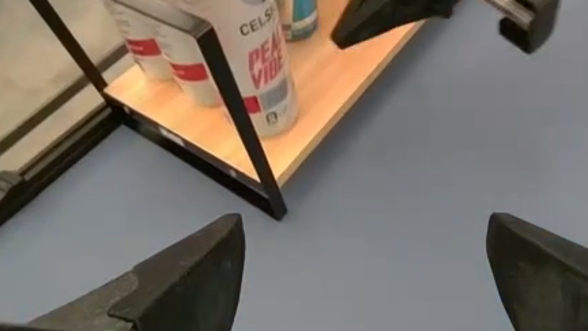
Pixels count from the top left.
Range to the spot at pixel [517, 239]?
8.8 cm
Range to the spot at pixel [14, 64]?
195.7 cm
Range to the spot at pixel [306, 83]?
38.2 cm
Range to the spot at pixel [400, 105]?
41.3 cm
Range to the spot at pixel [361, 184]?
36.6 cm
Range to the spot at pixel [18, 200]?
39.8 cm
how far away is the spot at pixel [458, 135] from the camera in this shot
38.2 cm
If you measured straight from the spot at pixel [400, 105] to the spot at pixel [458, 135] with a ruler, what would you get?
6.2 cm
